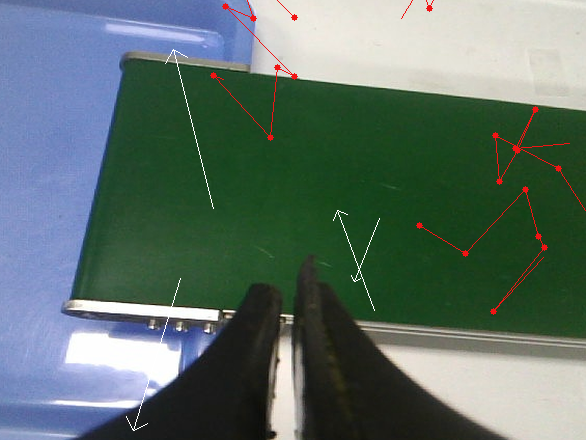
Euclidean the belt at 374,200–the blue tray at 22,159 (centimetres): 24.3
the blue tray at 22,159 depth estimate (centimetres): 35.2
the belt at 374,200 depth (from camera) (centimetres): 29.8
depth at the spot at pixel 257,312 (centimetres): 10.1
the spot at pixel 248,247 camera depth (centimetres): 27.9
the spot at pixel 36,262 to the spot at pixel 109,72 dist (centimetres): 15.1
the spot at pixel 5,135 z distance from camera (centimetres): 35.8
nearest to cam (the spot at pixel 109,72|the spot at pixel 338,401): spot at pixel 338,401
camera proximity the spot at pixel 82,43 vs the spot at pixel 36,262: spot at pixel 36,262
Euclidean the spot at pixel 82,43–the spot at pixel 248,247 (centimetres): 23.3
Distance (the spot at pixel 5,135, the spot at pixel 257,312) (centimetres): 33.1
